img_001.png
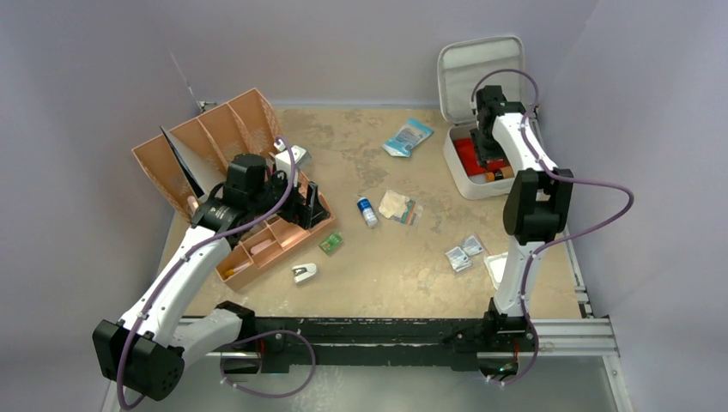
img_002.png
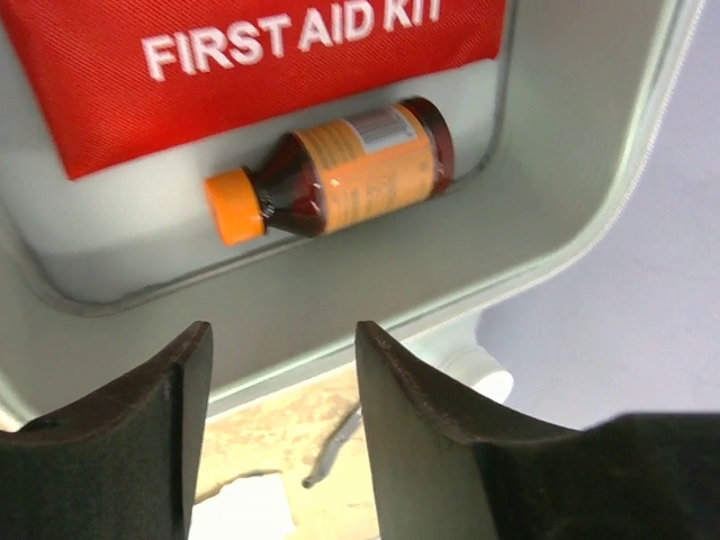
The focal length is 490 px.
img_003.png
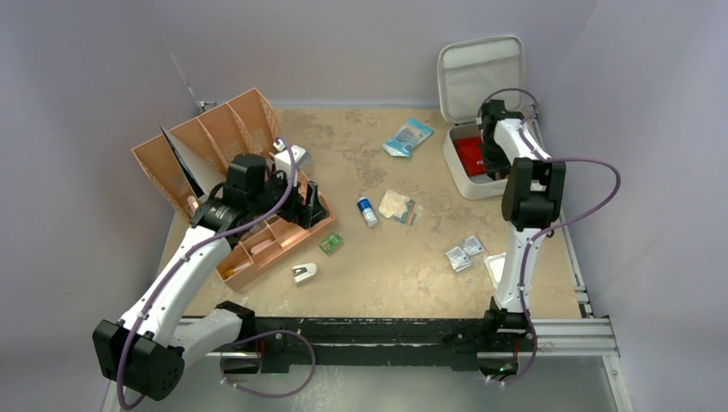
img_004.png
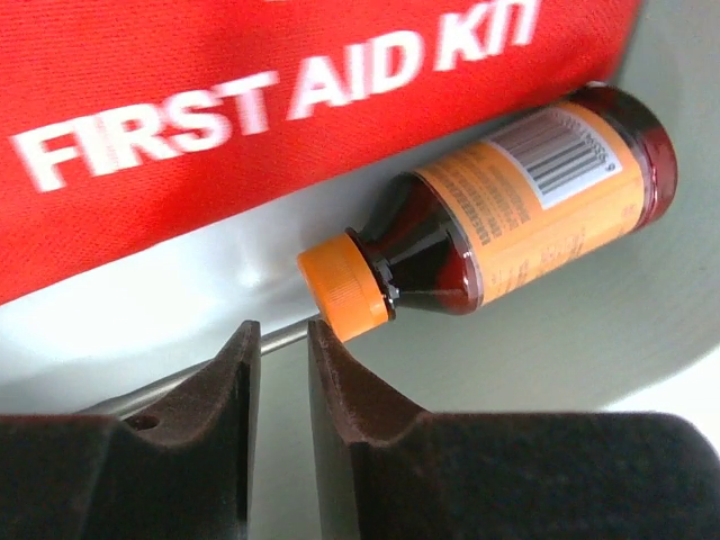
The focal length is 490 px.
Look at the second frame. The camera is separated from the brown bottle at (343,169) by seven inches.
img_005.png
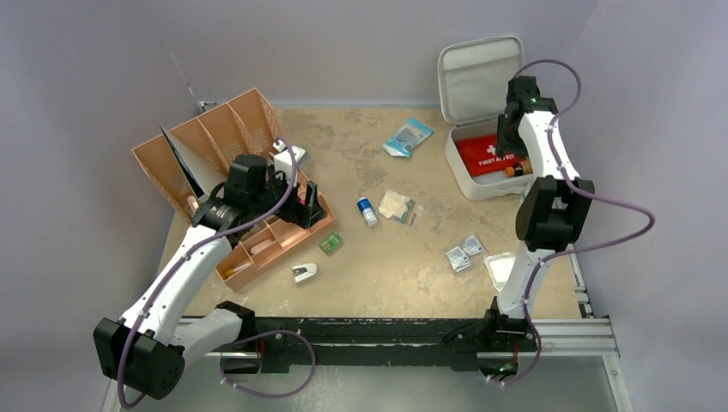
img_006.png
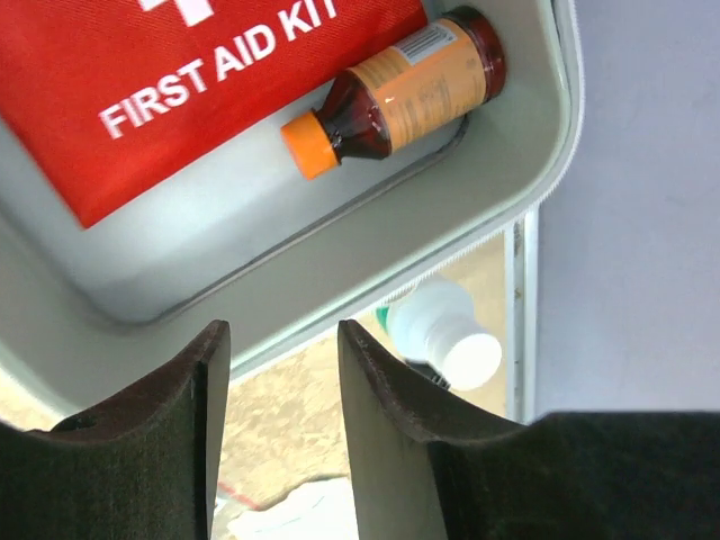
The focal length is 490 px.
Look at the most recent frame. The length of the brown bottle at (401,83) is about four inches.
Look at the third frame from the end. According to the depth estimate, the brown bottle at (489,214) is five inches from the camera.
